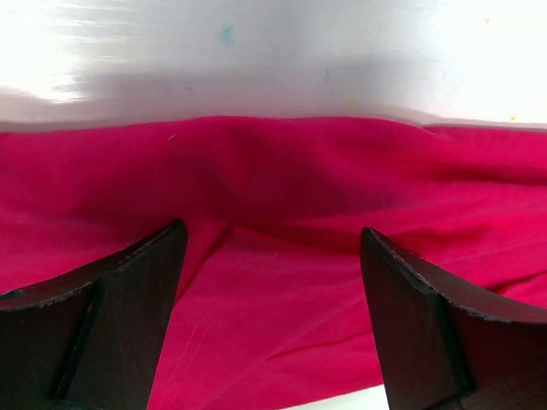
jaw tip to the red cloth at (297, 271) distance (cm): 3.9
